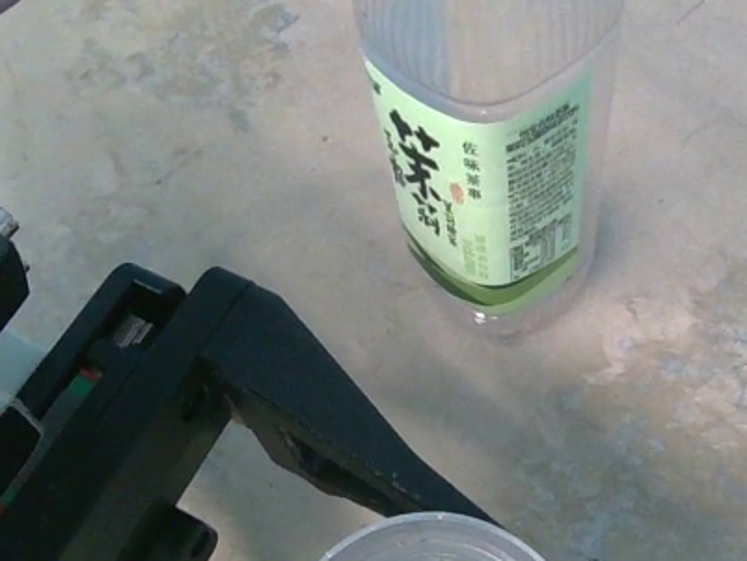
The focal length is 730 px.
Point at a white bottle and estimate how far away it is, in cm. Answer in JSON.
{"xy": [488, 15], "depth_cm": 16.3}
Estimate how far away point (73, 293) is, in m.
0.322
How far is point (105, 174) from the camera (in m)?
0.357
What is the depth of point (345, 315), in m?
0.299
